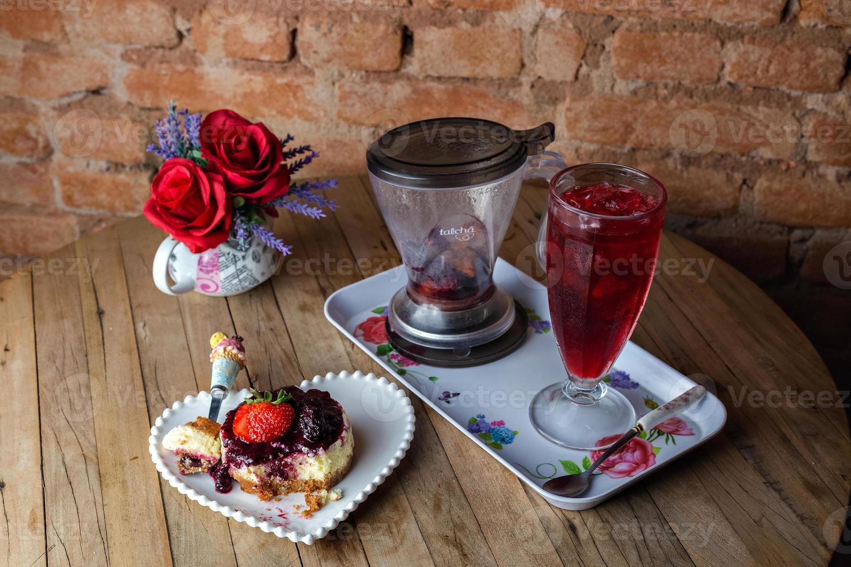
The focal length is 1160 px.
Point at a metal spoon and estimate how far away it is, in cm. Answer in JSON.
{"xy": [642, 425], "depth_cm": 76.3}
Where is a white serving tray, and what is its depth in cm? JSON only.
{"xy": [523, 384], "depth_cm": 85.1}
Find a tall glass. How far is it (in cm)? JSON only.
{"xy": [595, 293], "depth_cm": 75.9}
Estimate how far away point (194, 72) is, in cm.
122.4
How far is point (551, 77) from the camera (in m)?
1.172
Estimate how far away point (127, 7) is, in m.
1.195
